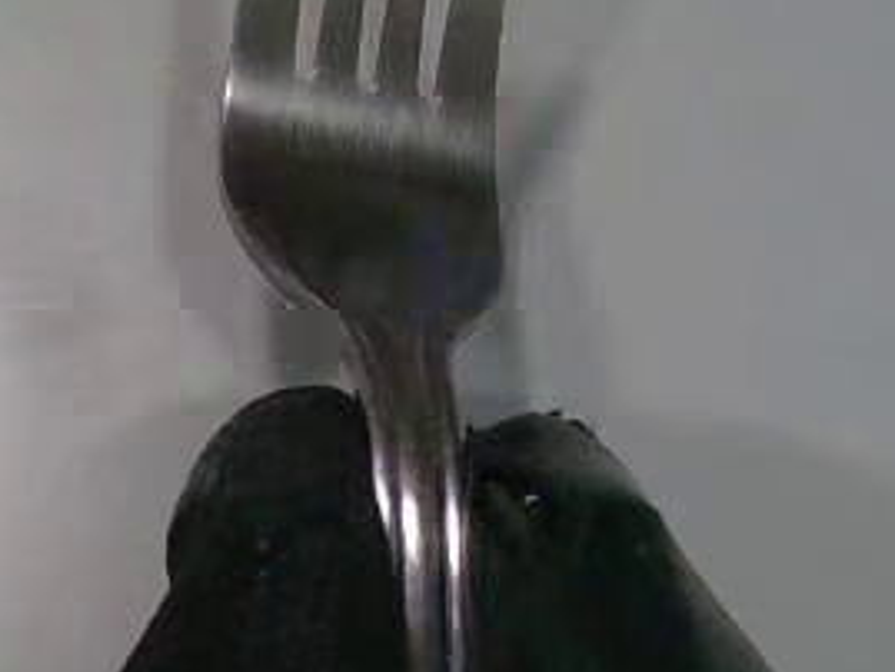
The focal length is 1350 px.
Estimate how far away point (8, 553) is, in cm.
11.1
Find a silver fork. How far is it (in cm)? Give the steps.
Location: (364, 197)
Edge pixels: (253, 255), (499, 270)
Apparent size = sqrt((499 - 253)**2 + (270 - 255)**2) = 246 px
Physical size ~ 1.9 cm
Distance from the camera = focal length * physical size / apparent size = 1350 * 1.9 / 246 = 10.4 cm
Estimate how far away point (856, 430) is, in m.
0.121
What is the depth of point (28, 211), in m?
0.123
